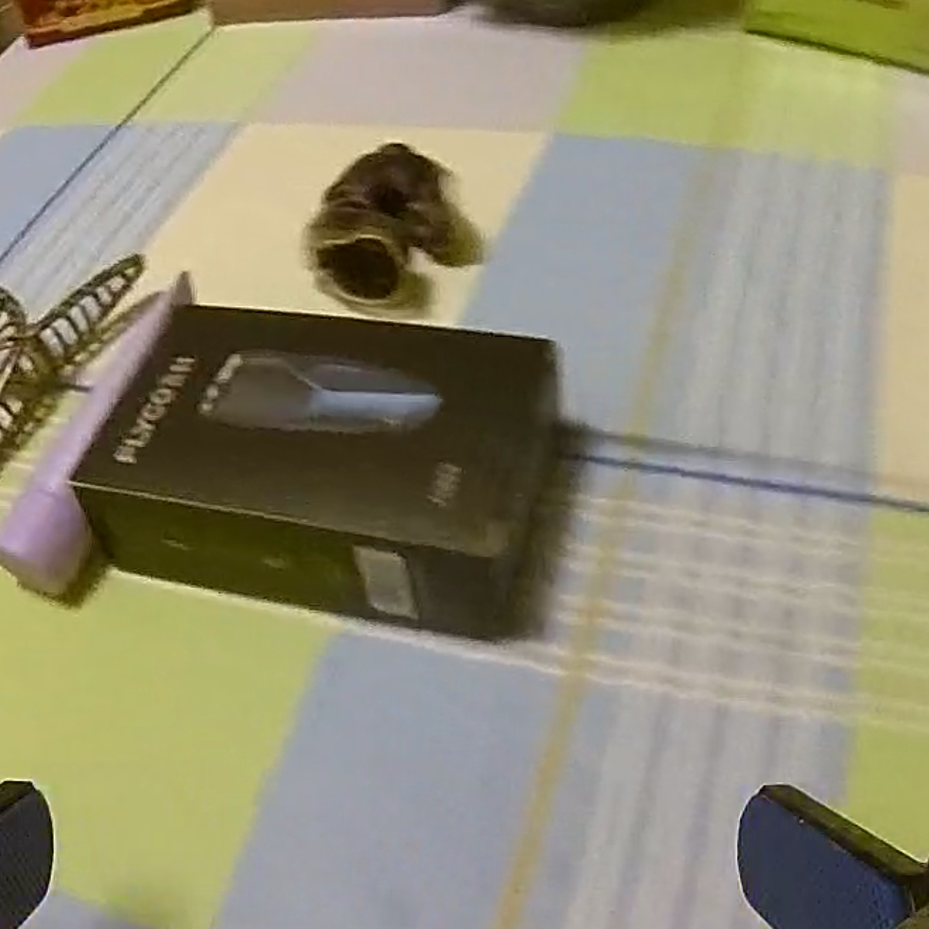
I need the width of the black shaver box. In cm, please. Leave out the unit. Answer: 8.6
What's the depth to the black shaver box (cm)? Leave out the unit. Answer: 27.7
